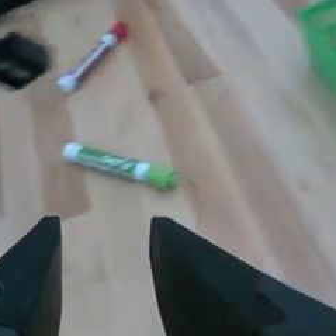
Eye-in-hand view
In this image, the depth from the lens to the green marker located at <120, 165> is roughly 439 mm.
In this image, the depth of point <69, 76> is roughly 530 mm.
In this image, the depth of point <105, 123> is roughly 498 mm.
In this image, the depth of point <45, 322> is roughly 76 mm.
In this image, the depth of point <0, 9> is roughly 665 mm.
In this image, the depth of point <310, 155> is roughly 434 mm.
